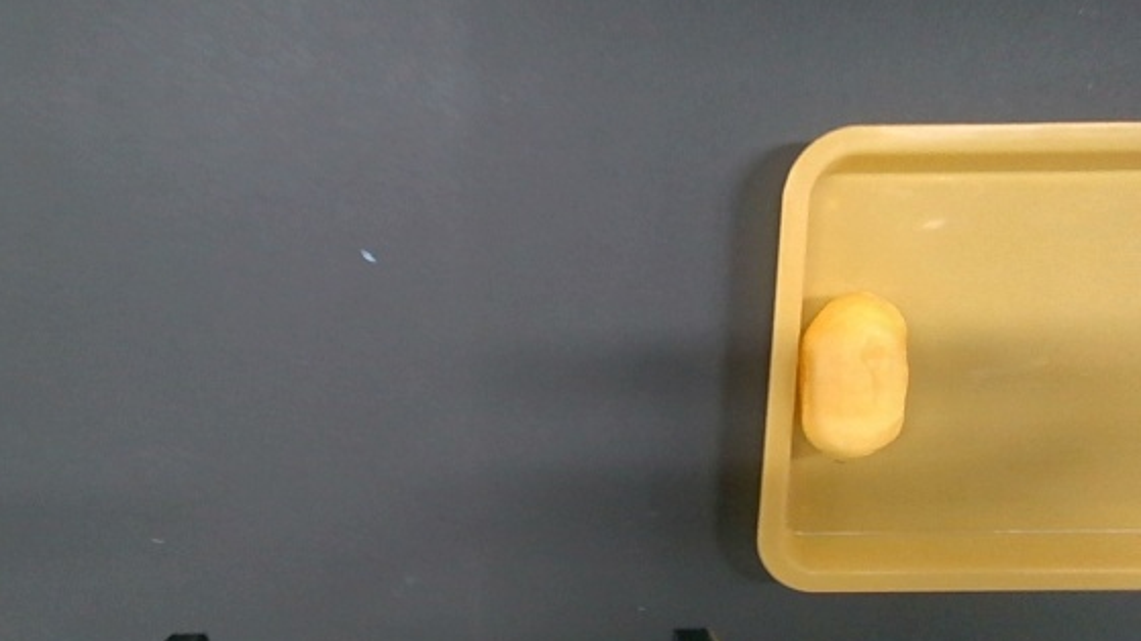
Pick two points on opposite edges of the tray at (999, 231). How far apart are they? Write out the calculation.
Real size ≈ 25.7 cm
Edge pixels: (949, 127), (949, 588)
Size in pixels = 588 − 127 = 461 px
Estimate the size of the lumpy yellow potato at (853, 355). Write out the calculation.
Real size ≈ 8.6 cm
Edge pixels: (853, 294), (853, 456)
Size in pixels = 456 − 294 = 162 px
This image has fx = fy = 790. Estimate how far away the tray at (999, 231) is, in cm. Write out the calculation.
Depth = focal length × real size / size in pixels = 790 × 25.7 / 461 = 44.0 cm
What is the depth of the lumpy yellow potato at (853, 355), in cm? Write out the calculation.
Depth = focal length × real size / size in pixels = 790 × 8.6 / 162 = 41.9 cm
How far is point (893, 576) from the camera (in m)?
0.456
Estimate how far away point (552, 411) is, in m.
0.467
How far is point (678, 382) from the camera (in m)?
0.461
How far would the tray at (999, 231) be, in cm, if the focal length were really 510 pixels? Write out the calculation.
Depth = focal length × real size / size in pixels = 510 × 25.7 / 461 = 28.4 cm
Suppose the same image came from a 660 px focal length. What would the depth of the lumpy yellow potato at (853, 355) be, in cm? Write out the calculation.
Depth = focal length × real size / size in pixels = 660 × 8.6 / 162 = 35.0 cm
